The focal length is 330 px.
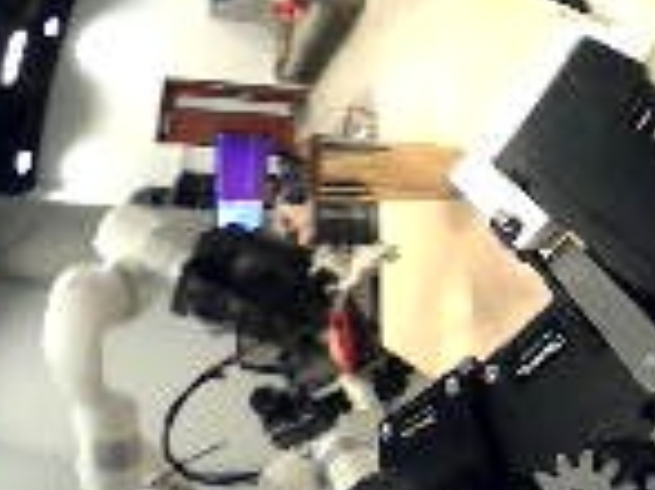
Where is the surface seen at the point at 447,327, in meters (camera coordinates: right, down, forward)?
(0.235, 0.172, 0.659)

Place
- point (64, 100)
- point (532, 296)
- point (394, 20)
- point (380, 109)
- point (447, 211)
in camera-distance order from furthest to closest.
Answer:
point (64, 100) → point (394, 20) → point (380, 109) → point (447, 211) → point (532, 296)

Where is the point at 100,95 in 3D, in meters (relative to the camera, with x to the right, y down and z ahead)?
(-2.580, -1.502, 3.097)

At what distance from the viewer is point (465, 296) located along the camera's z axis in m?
0.60

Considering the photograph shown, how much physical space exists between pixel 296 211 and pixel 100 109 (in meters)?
2.97

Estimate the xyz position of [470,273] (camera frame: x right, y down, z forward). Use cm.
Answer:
(25.4, 6.0, 58.5)

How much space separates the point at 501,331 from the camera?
20.38 inches

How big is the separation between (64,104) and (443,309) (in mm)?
4245

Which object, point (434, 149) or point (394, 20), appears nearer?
point (434, 149)

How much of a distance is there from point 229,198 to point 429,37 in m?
1.74

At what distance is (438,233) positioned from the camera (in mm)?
667

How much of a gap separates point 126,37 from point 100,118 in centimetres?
100.1

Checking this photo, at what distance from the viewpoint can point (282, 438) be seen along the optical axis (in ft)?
0.95

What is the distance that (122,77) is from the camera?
315.4 centimetres

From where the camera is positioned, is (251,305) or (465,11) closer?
(251,305)

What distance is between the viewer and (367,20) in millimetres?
2320

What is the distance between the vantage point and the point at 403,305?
2.707ft

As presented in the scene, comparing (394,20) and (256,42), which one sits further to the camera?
(256,42)

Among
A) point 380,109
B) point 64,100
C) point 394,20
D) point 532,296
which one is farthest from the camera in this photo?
point 64,100

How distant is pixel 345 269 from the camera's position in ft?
1.15

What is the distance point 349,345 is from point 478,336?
1422 millimetres

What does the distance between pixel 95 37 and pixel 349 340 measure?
13.525 ft

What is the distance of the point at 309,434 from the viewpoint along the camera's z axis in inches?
11.59
